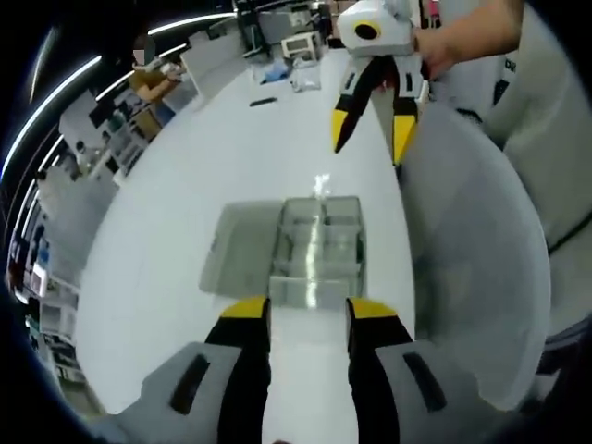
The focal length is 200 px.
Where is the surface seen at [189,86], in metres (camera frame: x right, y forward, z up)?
(-0.899, 1.085, 1.004)

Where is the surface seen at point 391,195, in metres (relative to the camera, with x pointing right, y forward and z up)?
(0.158, 0.331, 0.036)

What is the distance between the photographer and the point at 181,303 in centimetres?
29.3

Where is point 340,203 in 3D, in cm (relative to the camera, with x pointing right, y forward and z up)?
(5.5, 29.8, 1.8)

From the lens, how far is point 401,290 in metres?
0.242

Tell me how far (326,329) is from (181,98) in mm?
1647

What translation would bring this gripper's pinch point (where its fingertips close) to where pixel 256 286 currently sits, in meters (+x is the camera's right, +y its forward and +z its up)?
(-0.064, 0.133, -0.048)

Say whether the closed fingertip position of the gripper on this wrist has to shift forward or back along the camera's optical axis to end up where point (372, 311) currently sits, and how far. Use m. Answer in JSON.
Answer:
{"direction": "back", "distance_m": 0.034}

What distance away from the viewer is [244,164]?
46.5 centimetres

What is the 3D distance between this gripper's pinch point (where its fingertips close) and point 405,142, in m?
0.144

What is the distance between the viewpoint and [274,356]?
225 mm

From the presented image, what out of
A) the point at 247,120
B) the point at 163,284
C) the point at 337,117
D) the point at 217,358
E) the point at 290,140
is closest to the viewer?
the point at 217,358

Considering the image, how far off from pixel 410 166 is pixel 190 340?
516 mm

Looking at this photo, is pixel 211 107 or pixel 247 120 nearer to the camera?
pixel 247 120

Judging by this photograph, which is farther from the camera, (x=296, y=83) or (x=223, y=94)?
(x=223, y=94)

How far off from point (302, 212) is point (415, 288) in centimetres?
22.5

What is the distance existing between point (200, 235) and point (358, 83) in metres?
0.389

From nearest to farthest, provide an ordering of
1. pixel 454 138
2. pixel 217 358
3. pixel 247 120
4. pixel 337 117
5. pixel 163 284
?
pixel 217 358
pixel 337 117
pixel 454 138
pixel 163 284
pixel 247 120

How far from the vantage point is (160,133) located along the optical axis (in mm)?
901

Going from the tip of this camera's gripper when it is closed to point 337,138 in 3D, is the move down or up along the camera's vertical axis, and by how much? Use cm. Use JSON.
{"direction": "up", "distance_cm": 13.4}

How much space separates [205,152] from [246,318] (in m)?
0.617

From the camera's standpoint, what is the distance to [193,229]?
1.261 feet

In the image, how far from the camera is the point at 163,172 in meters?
0.578

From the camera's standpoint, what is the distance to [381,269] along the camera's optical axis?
0.267 metres

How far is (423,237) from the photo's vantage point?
283mm

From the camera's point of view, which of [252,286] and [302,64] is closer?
[252,286]

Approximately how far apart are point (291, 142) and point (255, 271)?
33.3cm
